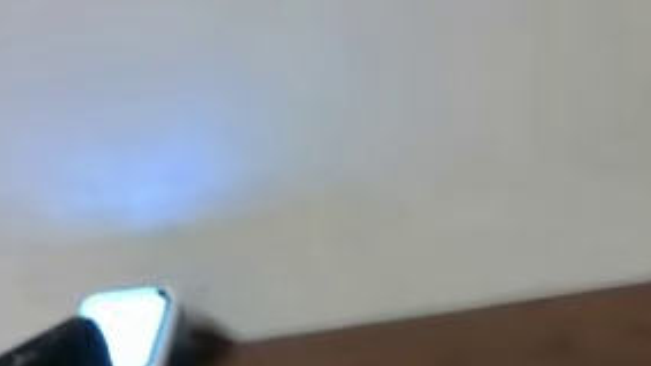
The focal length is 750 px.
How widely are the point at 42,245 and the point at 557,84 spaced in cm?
45.5

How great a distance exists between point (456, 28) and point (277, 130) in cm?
16.9

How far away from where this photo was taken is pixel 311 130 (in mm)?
630

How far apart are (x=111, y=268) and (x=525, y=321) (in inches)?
14.03

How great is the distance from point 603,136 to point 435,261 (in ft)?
0.59

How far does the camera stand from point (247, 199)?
658 millimetres

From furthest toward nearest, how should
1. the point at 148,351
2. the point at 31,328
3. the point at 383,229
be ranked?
the point at 31,328
the point at 383,229
the point at 148,351

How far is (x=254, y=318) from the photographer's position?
696mm

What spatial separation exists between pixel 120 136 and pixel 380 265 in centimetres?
24.0

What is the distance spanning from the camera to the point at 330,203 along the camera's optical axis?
25.58 inches

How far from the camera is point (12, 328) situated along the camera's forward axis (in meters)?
0.73

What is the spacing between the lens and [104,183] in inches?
26.40

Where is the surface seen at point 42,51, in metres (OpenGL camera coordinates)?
(-0.219, 0.106, -0.642)

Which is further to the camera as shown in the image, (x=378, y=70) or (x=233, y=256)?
(x=233, y=256)

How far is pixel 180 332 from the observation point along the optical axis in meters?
0.66

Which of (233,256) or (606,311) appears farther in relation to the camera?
(233,256)

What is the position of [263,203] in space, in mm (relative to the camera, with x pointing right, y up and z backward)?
(-49, -16, -658)

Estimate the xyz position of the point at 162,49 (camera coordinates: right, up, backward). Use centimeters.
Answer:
(-12.6, 10.8, -62.7)

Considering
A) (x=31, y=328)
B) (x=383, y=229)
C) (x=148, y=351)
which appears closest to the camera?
(x=148, y=351)

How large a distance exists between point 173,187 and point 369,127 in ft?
0.56

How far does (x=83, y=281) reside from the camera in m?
0.70

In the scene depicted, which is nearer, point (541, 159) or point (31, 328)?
point (541, 159)

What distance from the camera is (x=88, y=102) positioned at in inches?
25.59
